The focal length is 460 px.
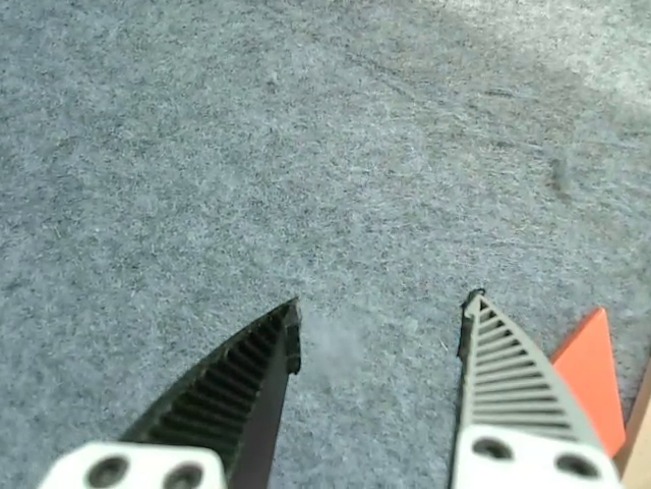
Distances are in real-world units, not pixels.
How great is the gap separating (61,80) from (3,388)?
143mm

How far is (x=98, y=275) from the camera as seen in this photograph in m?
0.20

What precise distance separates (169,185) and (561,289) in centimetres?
17.2

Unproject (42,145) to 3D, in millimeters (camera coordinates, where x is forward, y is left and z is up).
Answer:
(215, 131, 46)

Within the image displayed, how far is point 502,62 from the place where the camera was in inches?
8.61

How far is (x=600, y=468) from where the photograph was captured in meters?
0.07

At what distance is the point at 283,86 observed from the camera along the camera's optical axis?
8.63 inches

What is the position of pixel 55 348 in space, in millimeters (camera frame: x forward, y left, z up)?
(187, 109, -42)

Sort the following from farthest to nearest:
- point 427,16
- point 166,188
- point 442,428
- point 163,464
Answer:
point 427,16
point 166,188
point 442,428
point 163,464

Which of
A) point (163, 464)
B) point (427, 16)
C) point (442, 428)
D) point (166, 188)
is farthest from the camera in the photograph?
point (427, 16)

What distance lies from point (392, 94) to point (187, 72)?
0.325ft

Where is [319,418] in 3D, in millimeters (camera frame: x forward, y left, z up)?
(175, 2, -66)

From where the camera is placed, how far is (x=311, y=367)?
0.593ft

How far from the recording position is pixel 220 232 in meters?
0.20

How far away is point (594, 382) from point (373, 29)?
182mm

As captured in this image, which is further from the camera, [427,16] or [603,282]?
[427,16]

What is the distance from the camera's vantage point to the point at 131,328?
0.19 meters

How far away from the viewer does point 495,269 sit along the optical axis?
0.623ft

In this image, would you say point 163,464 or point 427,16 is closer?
point 163,464

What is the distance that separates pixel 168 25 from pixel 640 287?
24.6 centimetres

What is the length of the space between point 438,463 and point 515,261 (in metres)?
0.09

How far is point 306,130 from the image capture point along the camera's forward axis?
212mm

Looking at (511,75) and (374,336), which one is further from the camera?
(511,75)
